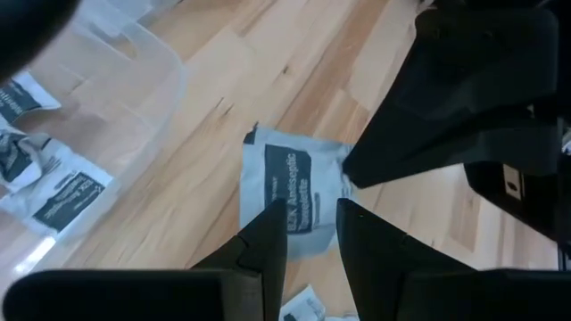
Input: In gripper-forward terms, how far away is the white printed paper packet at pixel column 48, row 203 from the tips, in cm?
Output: Still 5.6 cm.
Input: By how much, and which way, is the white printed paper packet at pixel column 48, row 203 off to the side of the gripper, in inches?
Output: Approximately 6.0 in left.
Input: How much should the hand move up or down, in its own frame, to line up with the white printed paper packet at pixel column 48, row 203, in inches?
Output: It's 1.0 in down.
